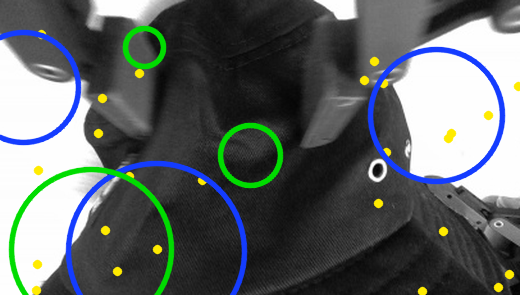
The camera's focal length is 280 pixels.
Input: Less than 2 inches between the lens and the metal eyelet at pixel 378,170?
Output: no
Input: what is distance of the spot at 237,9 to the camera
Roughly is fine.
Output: 4 inches
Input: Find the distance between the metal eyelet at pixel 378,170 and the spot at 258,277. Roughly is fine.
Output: 2 inches
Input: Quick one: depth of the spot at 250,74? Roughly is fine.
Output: 4 inches
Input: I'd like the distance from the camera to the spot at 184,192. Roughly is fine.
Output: 4 inches
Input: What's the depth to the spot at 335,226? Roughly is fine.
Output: 4 inches
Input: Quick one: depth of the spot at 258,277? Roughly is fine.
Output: 3 inches
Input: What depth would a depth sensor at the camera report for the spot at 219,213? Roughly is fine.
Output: 4 inches
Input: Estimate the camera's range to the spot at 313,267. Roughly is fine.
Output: 3 inches
